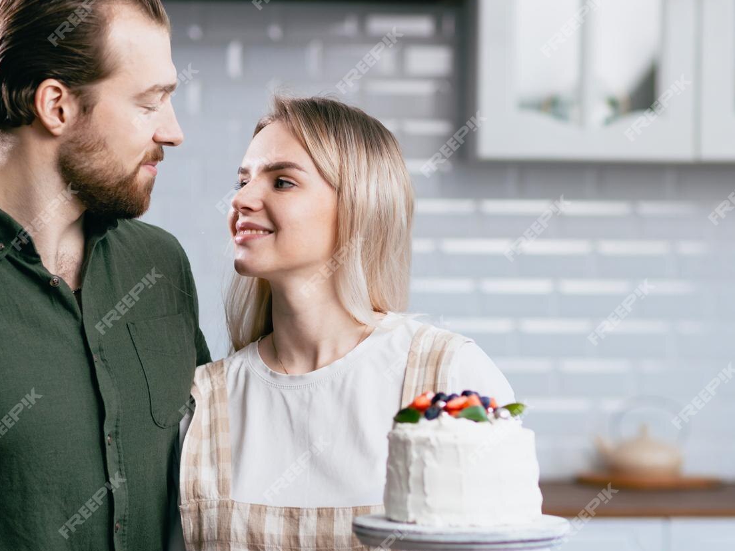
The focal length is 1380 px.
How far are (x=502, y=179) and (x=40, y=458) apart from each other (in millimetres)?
2215

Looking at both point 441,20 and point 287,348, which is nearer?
point 287,348

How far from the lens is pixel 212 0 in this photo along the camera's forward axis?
3754 mm

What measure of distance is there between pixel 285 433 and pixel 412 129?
1.93 metres

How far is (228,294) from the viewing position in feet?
7.30

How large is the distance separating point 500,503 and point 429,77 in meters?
2.40

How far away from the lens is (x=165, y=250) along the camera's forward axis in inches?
89.7

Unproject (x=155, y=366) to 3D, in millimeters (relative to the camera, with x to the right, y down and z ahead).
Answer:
(-313, 134, 2038)

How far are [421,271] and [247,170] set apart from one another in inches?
72.7

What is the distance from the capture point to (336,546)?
1899 millimetres

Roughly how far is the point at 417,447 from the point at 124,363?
59 cm

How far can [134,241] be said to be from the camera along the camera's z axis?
87.1 inches

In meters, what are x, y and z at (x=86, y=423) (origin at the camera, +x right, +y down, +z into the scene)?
(-0.39, 0.20, 1.90)

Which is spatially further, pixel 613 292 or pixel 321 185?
pixel 613 292

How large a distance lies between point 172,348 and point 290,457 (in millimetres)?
273

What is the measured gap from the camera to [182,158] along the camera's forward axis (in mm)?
3758

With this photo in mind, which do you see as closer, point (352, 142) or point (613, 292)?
point (352, 142)

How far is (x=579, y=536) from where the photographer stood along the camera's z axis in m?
3.28

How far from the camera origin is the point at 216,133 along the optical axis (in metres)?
3.78

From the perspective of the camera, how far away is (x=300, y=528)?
1.91 meters

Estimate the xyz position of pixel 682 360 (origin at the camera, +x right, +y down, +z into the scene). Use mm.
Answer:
(881, 239, 3902)
